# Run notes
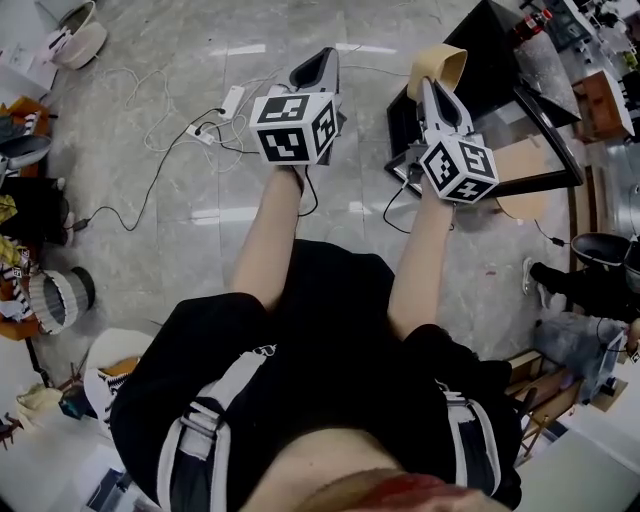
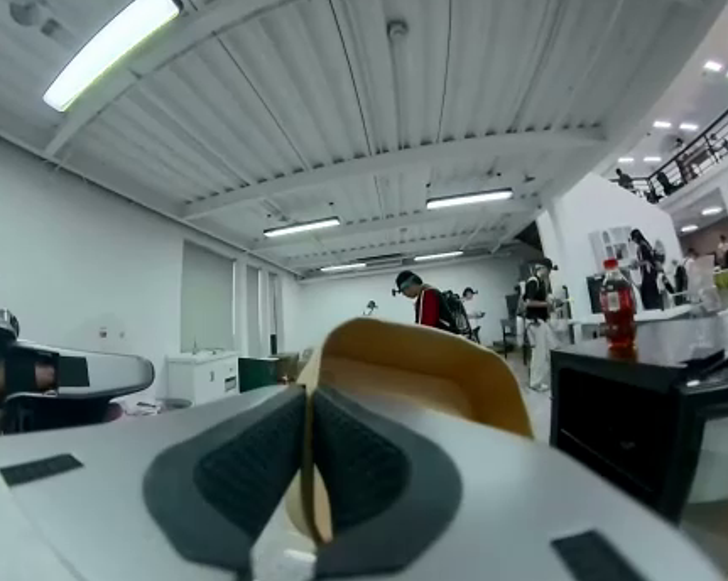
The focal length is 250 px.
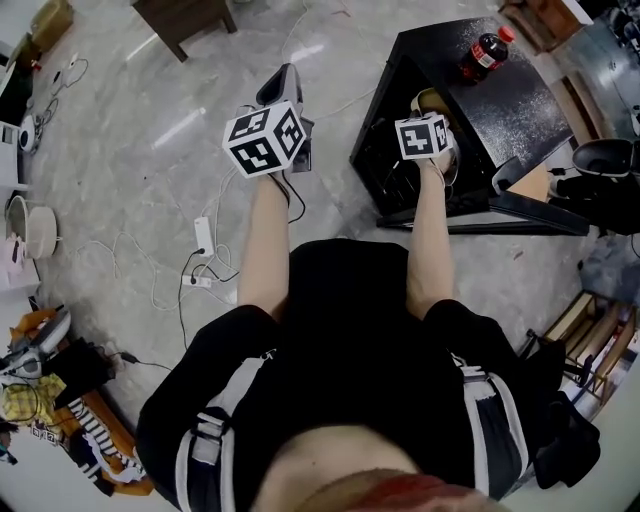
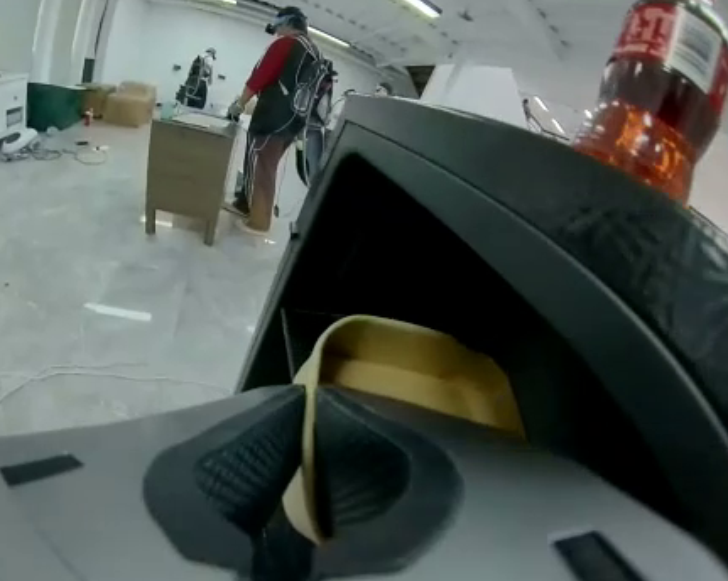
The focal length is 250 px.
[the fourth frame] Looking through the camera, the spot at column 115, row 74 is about 2.32 meters away.
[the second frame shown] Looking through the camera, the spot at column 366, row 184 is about 3.20 meters away.
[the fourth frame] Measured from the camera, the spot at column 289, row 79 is 1.19 meters away.
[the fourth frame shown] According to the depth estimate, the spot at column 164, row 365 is 0.83 meters from the camera.
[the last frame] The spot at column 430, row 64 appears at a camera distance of 3.39 meters.
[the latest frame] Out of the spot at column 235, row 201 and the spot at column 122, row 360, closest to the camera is the spot at column 122, row 360.
